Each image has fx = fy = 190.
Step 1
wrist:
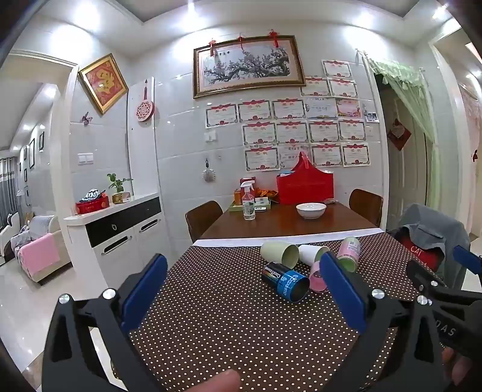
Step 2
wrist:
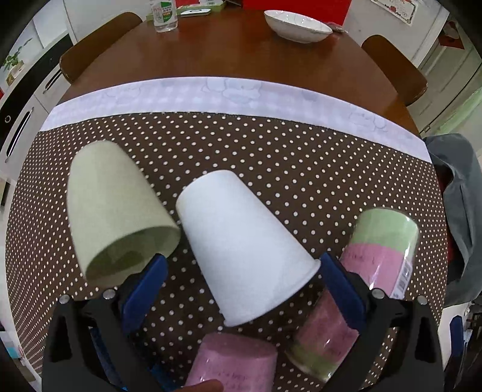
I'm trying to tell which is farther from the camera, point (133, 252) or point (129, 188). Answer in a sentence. It would be point (133, 252).
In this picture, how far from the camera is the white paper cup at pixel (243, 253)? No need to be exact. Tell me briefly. Approximately 9 centimetres.
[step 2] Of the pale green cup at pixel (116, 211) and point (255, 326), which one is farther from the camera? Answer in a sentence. Point (255, 326) is more distant.
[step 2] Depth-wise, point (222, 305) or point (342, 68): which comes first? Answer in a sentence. That's point (222, 305).
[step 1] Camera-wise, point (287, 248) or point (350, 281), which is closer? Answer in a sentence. It looks like point (350, 281) is nearer.
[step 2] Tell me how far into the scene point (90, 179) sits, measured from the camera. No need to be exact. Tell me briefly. 9 centimetres or so.
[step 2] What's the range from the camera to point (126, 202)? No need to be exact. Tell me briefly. 9 centimetres or so.
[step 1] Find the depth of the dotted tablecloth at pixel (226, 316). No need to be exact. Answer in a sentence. It's 35 centimetres away.
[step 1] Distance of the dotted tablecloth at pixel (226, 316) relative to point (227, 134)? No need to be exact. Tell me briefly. About 139 centimetres.
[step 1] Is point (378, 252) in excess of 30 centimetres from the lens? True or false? true
